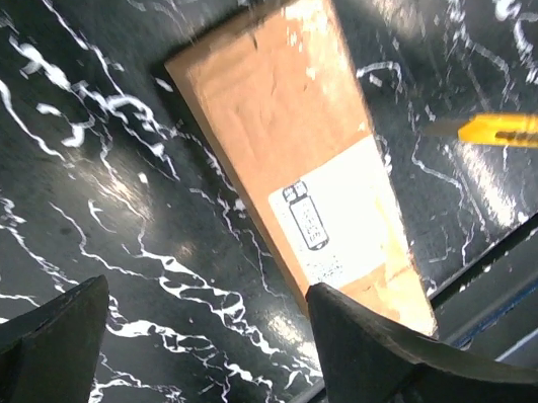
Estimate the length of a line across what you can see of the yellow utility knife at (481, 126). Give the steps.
True size ≈ 1.6 cm
Opposite edges: (480, 143), (482, 114)
Size in the image = sqrt((482 - 480)^2 + (143 - 114)^2) = 29 px
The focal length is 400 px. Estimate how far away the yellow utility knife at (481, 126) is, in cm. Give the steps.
Distance from the camera = focal length * true size / size in the image = 400 * 1.6 / 29 = 22.1 cm
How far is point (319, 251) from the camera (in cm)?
22.2
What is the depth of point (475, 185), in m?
0.318
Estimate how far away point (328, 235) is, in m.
0.219
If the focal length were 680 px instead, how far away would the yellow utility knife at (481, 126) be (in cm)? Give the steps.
Distance from the camera = focal length * true size / size in the image = 680 * 1.6 / 29 = 37.5 cm
